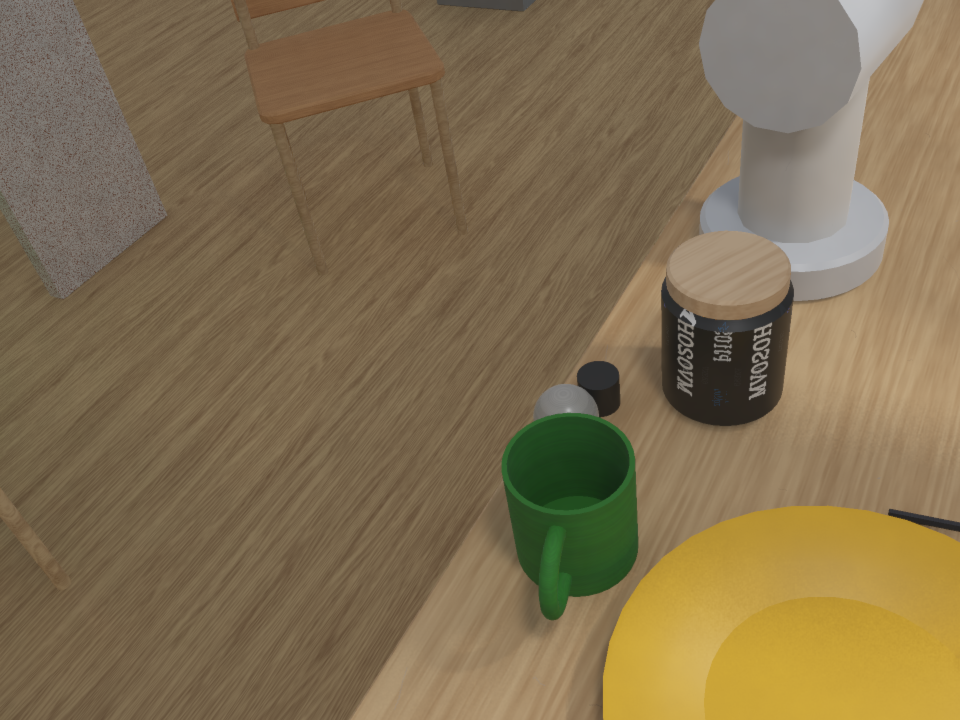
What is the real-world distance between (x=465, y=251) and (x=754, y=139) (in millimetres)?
1735

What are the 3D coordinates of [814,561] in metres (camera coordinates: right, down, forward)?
(0.185, 0.112, 0.511)

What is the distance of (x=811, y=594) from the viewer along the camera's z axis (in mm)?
503

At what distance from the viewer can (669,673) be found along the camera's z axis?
0.475 m

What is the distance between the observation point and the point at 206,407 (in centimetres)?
206.4

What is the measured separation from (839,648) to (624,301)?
1.027 ft

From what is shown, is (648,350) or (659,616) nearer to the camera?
(659,616)

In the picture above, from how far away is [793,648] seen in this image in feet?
1.581

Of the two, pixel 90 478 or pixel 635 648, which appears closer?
pixel 635 648

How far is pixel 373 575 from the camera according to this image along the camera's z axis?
5.477 feet

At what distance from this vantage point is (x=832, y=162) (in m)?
0.635

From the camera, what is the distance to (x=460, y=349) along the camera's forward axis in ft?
6.850

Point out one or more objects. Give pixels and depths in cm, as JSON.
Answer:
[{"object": "mug", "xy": [572, 480], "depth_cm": 56.5}]

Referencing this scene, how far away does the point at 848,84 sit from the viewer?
1.830 feet

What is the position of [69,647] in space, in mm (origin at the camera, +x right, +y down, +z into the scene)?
(-734, 514, 1647)

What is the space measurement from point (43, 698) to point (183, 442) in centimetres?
58.6

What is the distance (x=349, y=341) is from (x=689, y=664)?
1746mm

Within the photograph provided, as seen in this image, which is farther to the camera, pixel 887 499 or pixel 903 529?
pixel 887 499
